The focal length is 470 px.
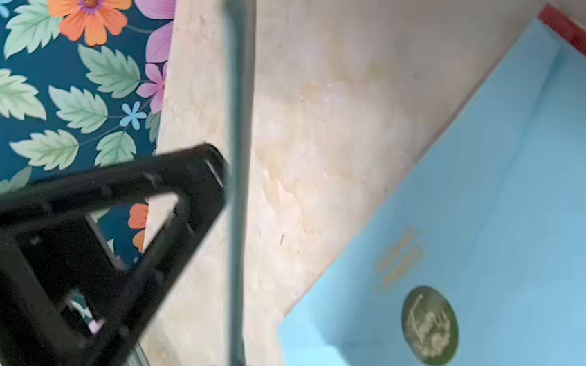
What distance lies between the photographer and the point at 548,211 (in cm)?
18.9

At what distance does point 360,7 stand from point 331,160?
8.0 cm

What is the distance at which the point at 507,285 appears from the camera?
0.664 feet

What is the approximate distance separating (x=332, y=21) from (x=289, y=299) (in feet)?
0.527

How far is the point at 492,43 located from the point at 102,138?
43.2 centimetres

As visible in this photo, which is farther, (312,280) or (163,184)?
(312,280)

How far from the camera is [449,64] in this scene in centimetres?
21.6

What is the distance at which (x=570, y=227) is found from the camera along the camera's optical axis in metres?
0.184

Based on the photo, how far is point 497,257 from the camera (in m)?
0.205

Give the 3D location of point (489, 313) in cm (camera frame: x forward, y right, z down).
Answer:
(20.8, 7.6, 4.7)

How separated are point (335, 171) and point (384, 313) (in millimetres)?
73

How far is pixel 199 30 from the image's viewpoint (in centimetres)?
39.6

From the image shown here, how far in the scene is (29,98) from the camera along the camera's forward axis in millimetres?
446

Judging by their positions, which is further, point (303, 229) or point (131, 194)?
point (303, 229)

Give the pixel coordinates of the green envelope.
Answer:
(242, 87)

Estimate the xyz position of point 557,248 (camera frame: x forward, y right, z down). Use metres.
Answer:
(0.188, 0.092, 0.020)

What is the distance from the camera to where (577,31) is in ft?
0.584

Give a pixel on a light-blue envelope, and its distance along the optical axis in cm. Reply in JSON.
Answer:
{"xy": [575, 265], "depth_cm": 18.4}

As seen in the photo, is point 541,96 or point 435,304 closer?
point 541,96
